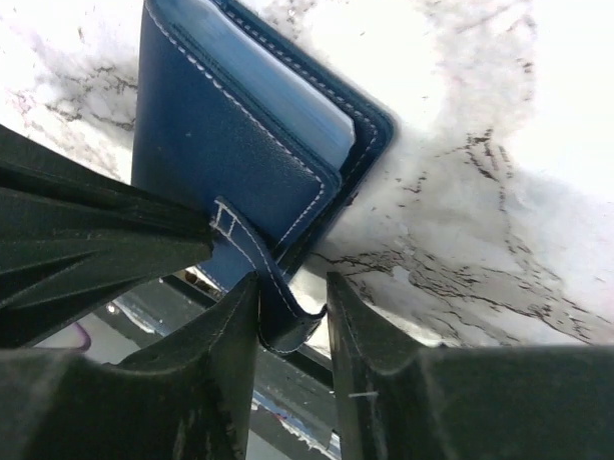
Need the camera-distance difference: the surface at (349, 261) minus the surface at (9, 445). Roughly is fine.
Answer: 0.11 m
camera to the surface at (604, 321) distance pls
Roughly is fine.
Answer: 0.10 m
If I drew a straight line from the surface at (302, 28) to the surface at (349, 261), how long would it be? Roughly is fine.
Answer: 0.08 m
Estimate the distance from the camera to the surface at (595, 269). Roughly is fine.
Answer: 0.09 m
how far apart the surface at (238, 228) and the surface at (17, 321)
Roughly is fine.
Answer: 0.08 m
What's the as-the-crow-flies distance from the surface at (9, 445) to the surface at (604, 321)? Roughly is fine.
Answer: 0.12 m
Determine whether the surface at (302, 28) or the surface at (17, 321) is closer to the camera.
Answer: the surface at (302, 28)
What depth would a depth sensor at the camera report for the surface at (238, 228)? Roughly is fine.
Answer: 0.13 m
